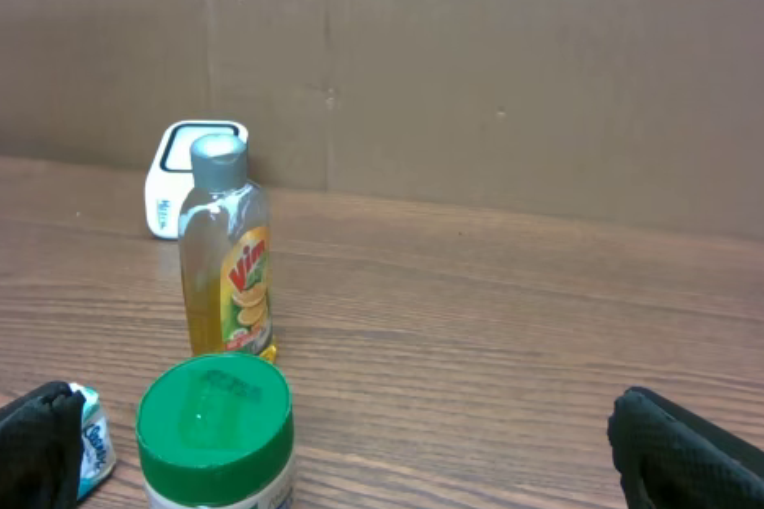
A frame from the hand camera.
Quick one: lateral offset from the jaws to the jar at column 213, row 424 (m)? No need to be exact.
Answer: The sideways correction needed to align the end effector with the jar at column 213, row 424 is 0.06 m left.
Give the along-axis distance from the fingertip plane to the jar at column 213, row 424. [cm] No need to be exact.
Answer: The fingertips would draw level with the jar at column 213, row 424 after a forward move of 9 cm.
